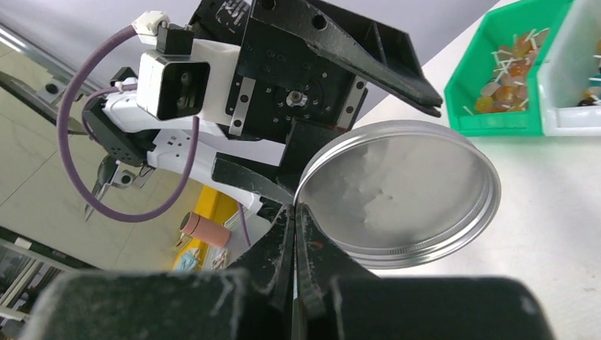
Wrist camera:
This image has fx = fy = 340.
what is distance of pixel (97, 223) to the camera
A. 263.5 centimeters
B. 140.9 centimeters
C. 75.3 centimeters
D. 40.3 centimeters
A
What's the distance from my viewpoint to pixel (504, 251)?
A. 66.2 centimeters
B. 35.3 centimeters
B
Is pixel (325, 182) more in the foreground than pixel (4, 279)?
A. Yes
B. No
A
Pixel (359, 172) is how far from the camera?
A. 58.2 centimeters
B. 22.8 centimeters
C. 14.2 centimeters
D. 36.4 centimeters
C
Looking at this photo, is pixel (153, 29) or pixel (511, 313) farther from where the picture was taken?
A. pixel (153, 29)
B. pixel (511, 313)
A
